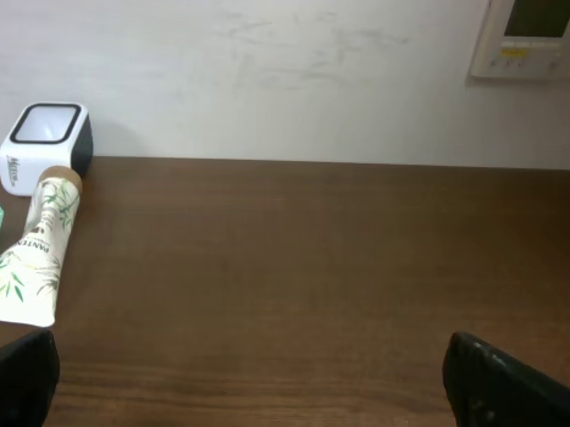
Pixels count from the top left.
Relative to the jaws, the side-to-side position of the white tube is 190 millimetres left.
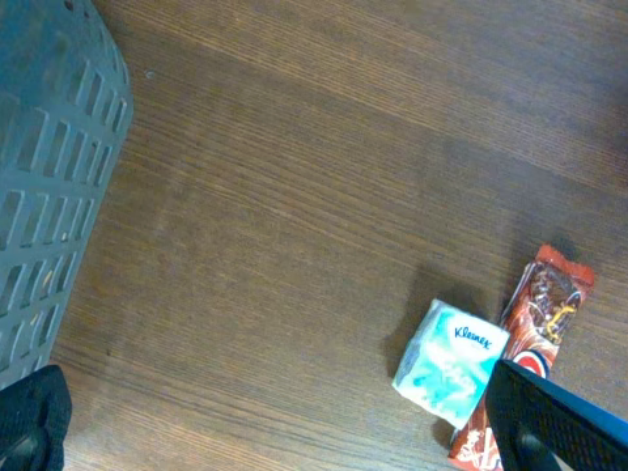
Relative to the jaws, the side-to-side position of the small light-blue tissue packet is 122 millimetres right.
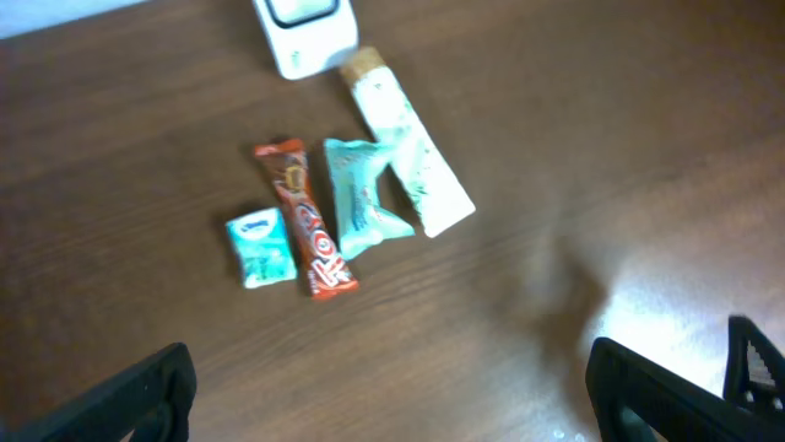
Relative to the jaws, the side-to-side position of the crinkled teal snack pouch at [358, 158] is 36 millimetres left.
